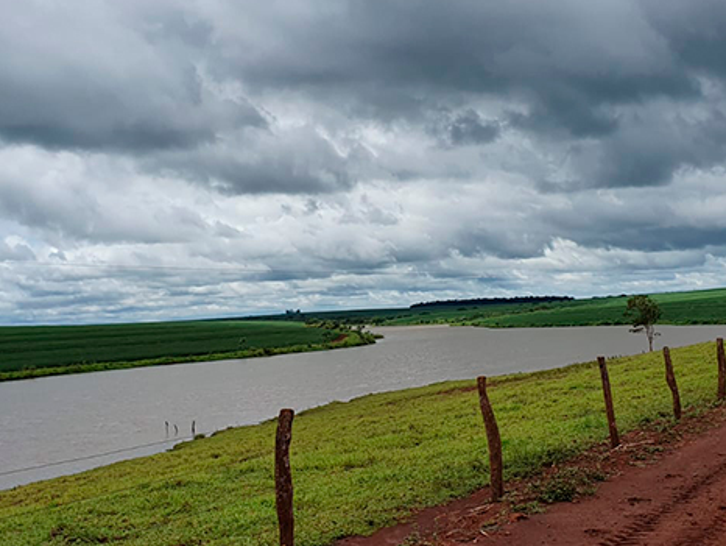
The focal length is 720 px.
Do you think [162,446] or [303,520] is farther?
[162,446]

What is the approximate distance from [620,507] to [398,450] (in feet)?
30.5

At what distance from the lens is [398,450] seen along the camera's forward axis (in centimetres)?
2117

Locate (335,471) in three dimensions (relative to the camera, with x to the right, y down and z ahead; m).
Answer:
(-0.75, 5.22, 18.84)

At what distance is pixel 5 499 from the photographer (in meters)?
23.7

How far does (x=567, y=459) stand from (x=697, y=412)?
24.1ft

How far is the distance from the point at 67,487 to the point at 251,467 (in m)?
7.57

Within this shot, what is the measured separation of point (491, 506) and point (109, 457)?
26.5 m

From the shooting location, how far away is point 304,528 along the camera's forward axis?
41.7 ft

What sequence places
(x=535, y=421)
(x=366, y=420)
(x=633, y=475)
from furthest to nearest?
(x=366, y=420)
(x=535, y=421)
(x=633, y=475)

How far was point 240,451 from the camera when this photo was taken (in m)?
26.0

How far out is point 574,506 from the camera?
42.6ft

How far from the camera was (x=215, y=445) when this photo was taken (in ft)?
99.9

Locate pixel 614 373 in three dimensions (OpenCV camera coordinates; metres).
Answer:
(12.74, 5.17, 37.47)

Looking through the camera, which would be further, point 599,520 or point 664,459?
point 664,459

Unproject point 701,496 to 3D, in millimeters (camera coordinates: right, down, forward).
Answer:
(5768, 3843, 12710)

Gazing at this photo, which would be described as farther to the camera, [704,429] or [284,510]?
[704,429]

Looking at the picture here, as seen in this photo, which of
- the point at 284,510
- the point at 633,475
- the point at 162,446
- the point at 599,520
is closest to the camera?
the point at 284,510

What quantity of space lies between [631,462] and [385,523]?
21.0 ft

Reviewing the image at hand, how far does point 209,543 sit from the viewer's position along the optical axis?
41.8 feet

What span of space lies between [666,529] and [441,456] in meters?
8.14

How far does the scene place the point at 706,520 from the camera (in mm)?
11266

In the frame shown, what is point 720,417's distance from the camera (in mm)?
21109
